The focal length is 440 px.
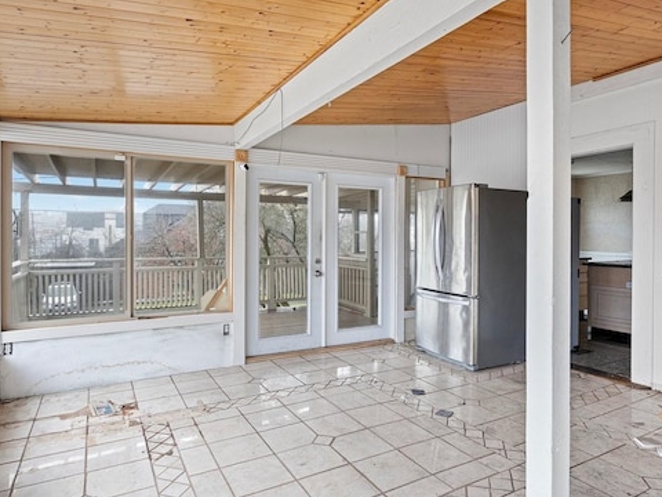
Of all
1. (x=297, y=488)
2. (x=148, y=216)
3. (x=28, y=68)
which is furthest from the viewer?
(x=148, y=216)

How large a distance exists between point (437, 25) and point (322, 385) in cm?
301

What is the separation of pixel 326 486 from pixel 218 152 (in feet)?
10.7

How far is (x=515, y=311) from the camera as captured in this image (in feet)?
14.9

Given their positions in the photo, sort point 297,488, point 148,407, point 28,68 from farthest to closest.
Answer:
point 148,407
point 28,68
point 297,488

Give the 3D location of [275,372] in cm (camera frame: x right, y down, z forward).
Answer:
(-54, 119, 432)

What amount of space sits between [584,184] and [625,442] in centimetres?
487

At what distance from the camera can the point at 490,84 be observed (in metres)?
3.90

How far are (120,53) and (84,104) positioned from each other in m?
1.17

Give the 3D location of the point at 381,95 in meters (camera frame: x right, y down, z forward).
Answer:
(0.47, -1.40, 4.06)

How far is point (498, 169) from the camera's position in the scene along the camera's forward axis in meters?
5.05

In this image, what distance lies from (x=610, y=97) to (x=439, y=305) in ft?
8.22

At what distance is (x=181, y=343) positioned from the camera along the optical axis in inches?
171

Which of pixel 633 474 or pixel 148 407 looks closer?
pixel 633 474

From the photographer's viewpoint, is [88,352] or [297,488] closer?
[297,488]

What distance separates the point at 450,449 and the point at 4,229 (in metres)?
3.79

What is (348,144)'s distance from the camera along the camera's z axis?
16.9ft

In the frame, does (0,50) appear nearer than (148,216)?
Yes

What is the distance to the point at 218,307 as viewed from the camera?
181 inches

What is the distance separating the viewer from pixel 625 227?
5989 mm

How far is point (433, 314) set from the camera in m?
4.81

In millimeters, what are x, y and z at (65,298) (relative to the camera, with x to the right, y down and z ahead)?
(-2319, 440, 3960)

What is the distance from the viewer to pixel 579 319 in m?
5.11
